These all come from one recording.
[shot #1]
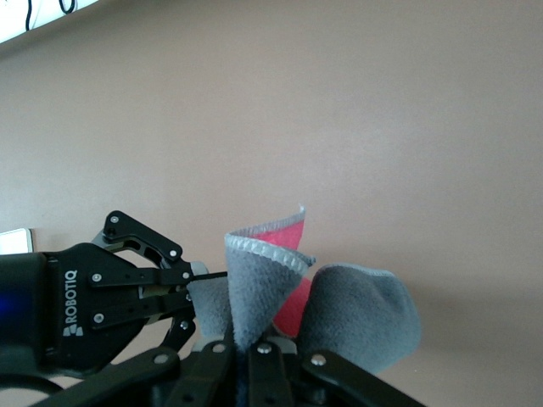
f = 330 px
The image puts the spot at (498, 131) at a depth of 14.9 in.
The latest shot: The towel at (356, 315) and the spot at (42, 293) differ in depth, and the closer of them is the towel at (356, 315).
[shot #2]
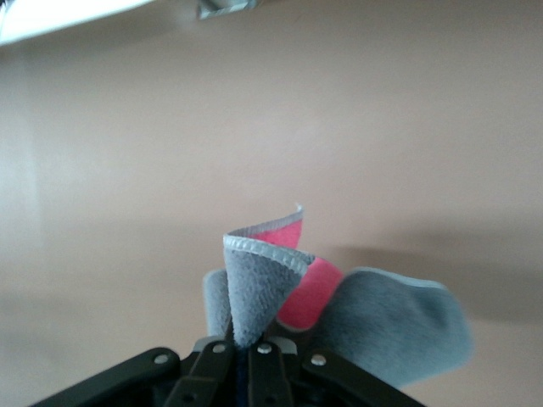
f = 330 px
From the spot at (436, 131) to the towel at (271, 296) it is 13.0 in.
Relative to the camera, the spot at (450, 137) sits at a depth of 14.7 in.
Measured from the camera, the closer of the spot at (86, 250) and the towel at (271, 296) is the towel at (271, 296).
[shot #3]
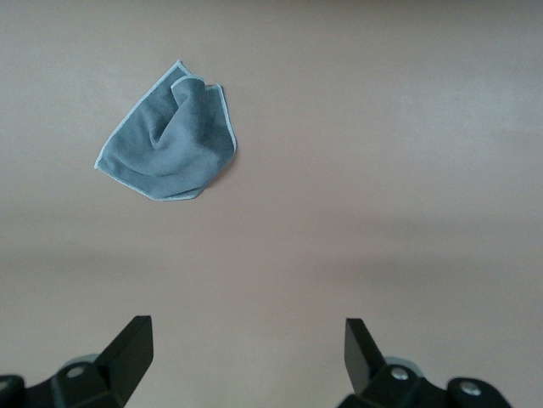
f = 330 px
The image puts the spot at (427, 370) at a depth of 24.9 in.
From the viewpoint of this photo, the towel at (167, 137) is 21.0 in away.
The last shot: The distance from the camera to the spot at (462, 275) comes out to 23.5 in.
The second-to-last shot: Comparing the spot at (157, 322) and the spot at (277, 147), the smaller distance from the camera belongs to the spot at (277, 147).
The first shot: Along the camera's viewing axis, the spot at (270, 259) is 5.2 in out.
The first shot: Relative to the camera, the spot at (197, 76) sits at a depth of 21.4 in.
